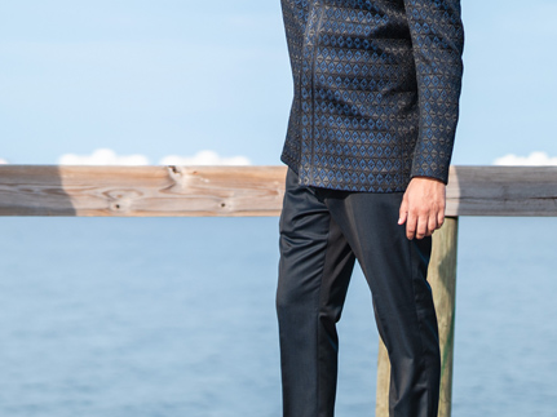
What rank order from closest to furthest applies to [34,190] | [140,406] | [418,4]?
1. [418,4]
2. [34,190]
3. [140,406]

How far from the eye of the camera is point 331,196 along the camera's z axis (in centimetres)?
257

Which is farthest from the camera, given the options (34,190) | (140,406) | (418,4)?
(140,406)

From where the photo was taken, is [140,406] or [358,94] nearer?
[358,94]

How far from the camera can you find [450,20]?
7.98ft

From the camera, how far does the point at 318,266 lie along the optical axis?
2.64 m

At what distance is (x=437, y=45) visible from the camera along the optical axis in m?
2.42

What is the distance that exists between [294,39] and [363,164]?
376 millimetres

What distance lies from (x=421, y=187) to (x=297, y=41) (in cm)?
48

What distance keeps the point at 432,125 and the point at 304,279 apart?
483mm

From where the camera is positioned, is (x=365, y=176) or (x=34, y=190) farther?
(x=34, y=190)

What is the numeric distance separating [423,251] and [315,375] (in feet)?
1.28

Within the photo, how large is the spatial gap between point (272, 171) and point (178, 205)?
11.1 inches

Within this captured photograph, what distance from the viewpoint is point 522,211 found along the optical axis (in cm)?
321

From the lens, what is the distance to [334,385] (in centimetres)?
271

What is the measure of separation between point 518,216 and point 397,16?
0.95 metres

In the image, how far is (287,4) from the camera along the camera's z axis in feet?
8.73

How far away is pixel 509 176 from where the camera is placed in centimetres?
321

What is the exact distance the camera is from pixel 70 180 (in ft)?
10.2

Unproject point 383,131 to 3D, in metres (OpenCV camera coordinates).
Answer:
(0.23, -0.17, 2.51)

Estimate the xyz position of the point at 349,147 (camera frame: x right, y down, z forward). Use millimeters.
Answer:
(157, -136, 2512)

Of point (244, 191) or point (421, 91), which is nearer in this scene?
point (421, 91)

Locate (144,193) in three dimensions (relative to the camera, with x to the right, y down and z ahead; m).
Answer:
(-0.38, -0.04, 3.14)
